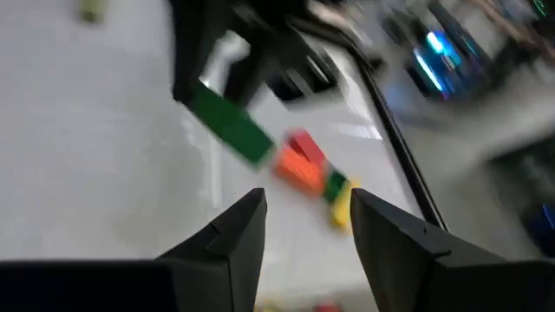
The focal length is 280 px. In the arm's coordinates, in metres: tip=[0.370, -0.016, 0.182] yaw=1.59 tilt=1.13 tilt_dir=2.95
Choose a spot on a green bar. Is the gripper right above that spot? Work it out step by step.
Green bar: at (231, 127)
Going straight down, the gripper lands at: (203, 310)
Error right in the picture ≈ -0.033 m (as if seen from straight overhead; perspective puts the point's pixel right of the landing spot)
Error up in the picture ≈ 0.033 m
Picture right, in the arm's axes = (cos(yaw), sin(yaw)) = (cos(1.59), sin(1.59)) = (-0.019, 1.000)
Picture up, in the arm's axes = (-sin(yaw), cos(yaw)) = (-1.000, -0.019)
Move = error right × picture right + error up × picture up = -0.033 × (-0.019, 1.000) + 0.033 × (-1.000, -0.019) = (-0.032, -0.034) m
Target = tip + move = (0.370, -0.016) + (-0.032, -0.034) = (0.338, -0.050) m
Length of the move = √((-0.032)² + (-0.034)²) = 0.047 m
Lined up (within 0.02 m)? 0.047 ≥ 0.02, so no
